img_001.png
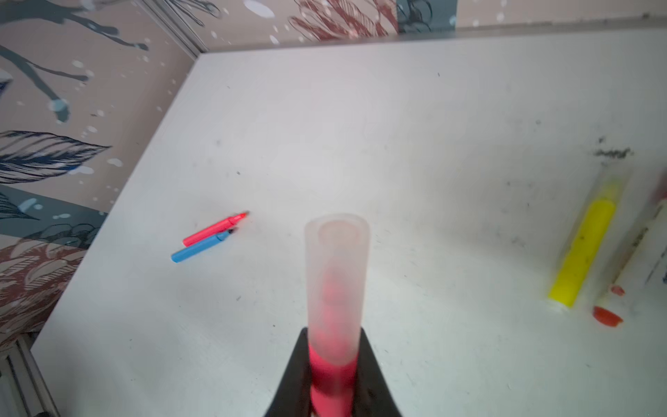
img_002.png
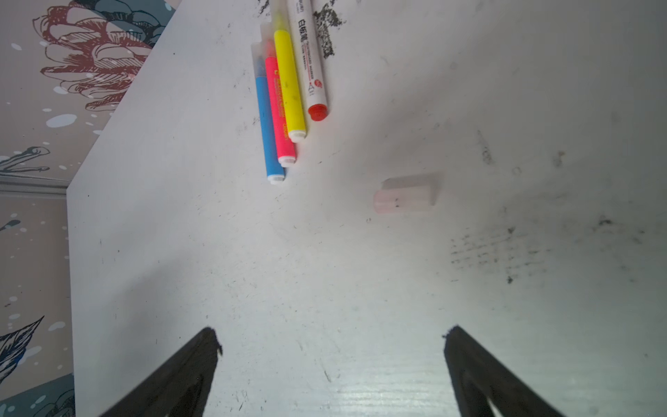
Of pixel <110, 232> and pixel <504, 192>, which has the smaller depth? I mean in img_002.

pixel <504, 192>

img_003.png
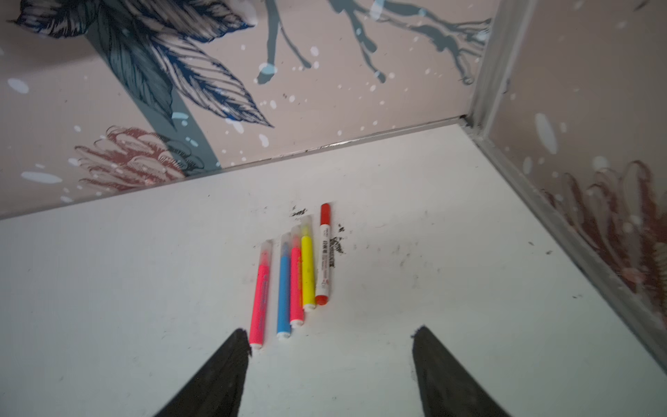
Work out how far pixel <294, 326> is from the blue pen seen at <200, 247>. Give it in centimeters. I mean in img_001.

19.7

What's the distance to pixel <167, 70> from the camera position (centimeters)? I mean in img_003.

39.9

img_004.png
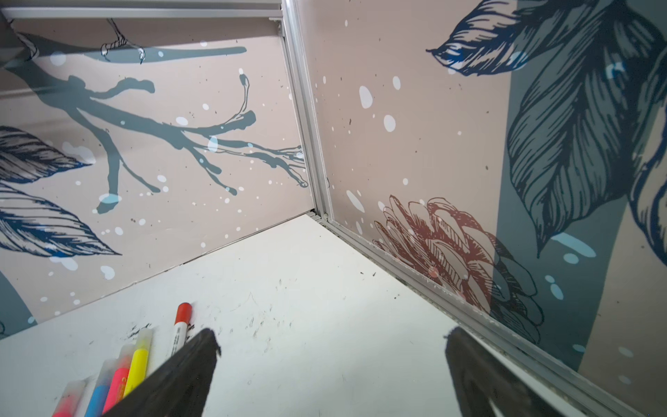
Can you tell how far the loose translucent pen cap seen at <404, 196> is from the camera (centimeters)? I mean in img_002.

15.5

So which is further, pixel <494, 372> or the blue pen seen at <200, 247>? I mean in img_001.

blue pen seen at <200, 247>

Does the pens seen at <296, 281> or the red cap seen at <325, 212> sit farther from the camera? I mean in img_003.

red cap

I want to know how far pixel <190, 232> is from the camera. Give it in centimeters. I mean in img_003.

40.1

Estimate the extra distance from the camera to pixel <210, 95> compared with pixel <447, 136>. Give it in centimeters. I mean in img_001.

23.5

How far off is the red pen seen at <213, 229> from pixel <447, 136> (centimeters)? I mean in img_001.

35.3

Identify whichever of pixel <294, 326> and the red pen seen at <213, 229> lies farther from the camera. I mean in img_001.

red pen seen at <213, 229>

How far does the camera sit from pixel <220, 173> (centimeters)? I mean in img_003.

49.0

